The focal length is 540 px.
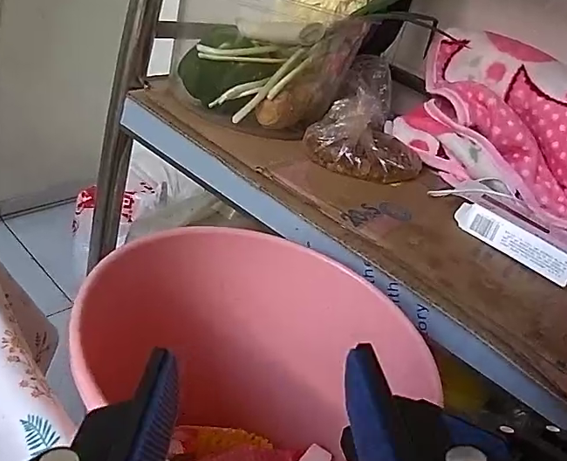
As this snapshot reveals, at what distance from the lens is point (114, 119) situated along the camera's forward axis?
0.611 m

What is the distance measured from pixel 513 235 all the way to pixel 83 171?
1.011 metres

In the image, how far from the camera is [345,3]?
1.722ft

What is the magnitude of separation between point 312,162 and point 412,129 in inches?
6.00

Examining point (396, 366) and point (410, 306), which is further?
point (410, 306)

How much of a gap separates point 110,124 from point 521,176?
488 mm

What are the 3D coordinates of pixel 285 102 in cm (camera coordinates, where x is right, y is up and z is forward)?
(0.3, 13.0, 54.0)

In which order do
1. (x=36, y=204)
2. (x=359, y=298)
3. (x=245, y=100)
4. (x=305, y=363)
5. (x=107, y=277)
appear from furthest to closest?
(x=36, y=204), (x=245, y=100), (x=305, y=363), (x=359, y=298), (x=107, y=277)

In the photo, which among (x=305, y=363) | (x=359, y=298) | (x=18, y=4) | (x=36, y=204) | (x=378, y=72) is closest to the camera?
(x=359, y=298)

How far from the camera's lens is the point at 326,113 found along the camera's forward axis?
1.858 feet

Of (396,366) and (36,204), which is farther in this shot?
(36,204)

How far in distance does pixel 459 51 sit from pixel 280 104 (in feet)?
0.967

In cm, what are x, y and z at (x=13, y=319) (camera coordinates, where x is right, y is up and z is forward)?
(-16.8, -5.6, 30.3)

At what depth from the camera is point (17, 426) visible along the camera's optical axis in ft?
0.786

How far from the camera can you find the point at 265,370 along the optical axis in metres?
0.429

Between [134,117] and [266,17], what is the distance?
0.656 ft

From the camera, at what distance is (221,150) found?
0.516m

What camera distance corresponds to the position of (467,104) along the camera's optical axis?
0.585m

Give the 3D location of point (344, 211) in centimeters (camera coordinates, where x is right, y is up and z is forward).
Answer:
(5.4, 1.6, 46.7)

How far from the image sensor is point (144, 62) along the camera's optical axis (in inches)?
23.04

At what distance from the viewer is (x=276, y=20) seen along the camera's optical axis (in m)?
0.482

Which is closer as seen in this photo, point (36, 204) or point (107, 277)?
point (107, 277)

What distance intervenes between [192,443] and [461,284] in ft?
0.850
